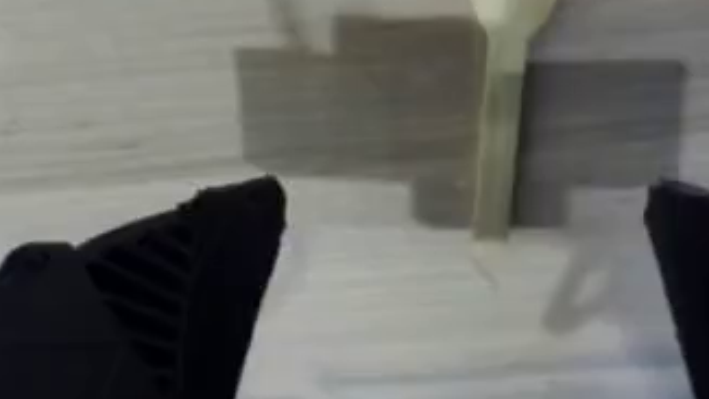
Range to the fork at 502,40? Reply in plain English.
Approximately 21.5cm.

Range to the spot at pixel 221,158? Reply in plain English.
Approximately 25.5cm.

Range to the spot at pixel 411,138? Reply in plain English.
Approximately 24.0cm.

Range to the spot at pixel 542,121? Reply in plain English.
Approximately 23.0cm.

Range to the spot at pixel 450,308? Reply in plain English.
Approximately 27.1cm.

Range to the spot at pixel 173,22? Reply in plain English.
Approximately 23.5cm.

